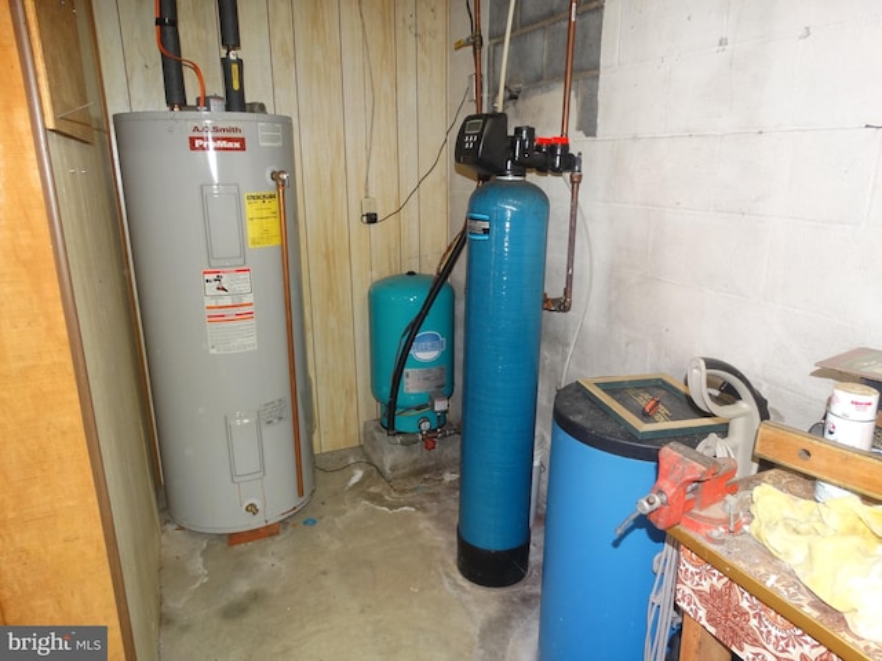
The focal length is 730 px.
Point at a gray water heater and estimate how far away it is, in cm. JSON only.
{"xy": [222, 313], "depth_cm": 214.1}
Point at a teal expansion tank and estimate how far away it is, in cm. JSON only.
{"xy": [422, 354], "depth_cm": 265.2}
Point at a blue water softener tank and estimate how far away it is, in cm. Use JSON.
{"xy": [499, 376], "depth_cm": 199.5}
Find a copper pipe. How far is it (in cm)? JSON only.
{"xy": [288, 327], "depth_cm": 227.6}
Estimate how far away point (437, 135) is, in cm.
278.3
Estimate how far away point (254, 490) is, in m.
2.320
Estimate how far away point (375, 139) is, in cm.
269.6
